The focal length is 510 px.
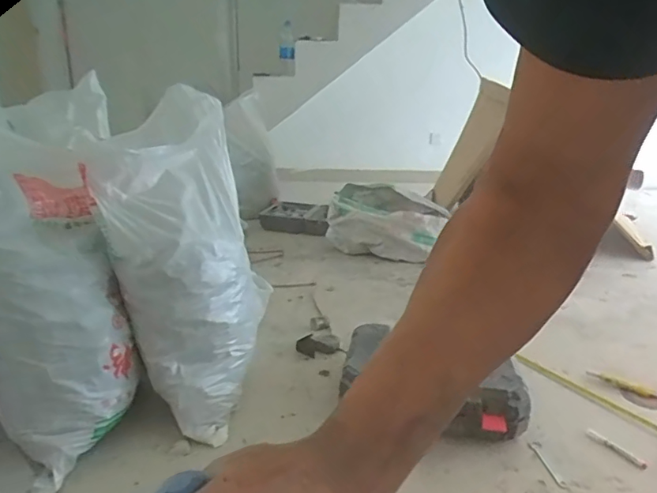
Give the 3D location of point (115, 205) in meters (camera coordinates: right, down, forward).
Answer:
(-0.445, -0.085, 1.065)

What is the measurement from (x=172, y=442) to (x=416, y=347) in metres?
0.894

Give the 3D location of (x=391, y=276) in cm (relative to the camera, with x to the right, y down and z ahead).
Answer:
(24.9, 12.1, 202.2)

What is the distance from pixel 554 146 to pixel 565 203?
0.118 feet

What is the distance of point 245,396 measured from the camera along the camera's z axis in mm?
1191

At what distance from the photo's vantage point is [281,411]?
117.3cm

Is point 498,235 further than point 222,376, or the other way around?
point 222,376

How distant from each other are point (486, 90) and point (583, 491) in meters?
2.187

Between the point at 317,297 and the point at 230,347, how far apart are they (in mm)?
689

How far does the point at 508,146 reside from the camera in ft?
1.066

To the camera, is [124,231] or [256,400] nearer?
[124,231]

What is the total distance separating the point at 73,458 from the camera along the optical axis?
966 mm

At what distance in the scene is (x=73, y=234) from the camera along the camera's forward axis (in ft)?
3.327

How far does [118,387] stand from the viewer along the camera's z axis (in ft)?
3.398

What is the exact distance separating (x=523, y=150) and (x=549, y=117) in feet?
0.080

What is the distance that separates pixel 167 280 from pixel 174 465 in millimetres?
369

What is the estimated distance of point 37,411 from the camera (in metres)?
0.942

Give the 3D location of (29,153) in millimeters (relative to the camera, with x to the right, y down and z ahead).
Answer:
(-646, -200, 1100)

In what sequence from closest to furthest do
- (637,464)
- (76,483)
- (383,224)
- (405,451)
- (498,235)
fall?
(405,451) → (498,235) → (76,483) → (637,464) → (383,224)

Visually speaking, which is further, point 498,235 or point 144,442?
point 144,442

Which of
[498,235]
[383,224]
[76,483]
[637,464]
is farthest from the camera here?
[383,224]

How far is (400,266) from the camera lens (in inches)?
83.39

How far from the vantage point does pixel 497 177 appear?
33.3 cm
